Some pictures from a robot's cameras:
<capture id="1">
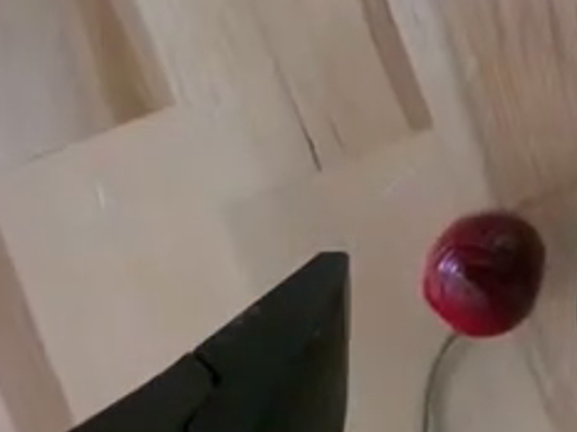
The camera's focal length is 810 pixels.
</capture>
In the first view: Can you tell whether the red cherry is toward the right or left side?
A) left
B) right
B
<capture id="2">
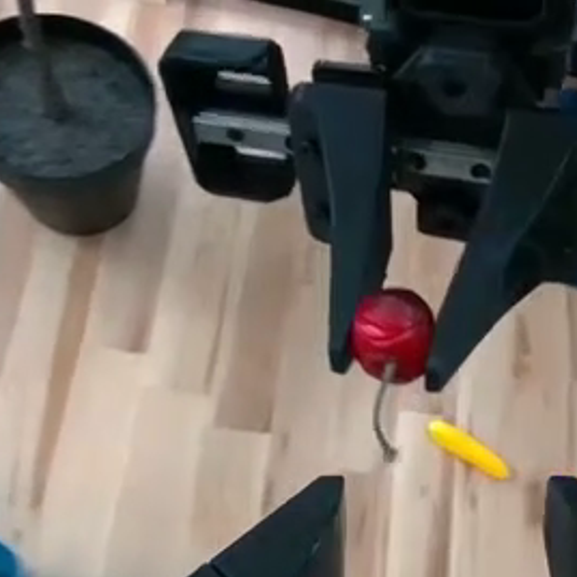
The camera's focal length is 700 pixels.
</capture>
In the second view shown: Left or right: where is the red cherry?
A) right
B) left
A
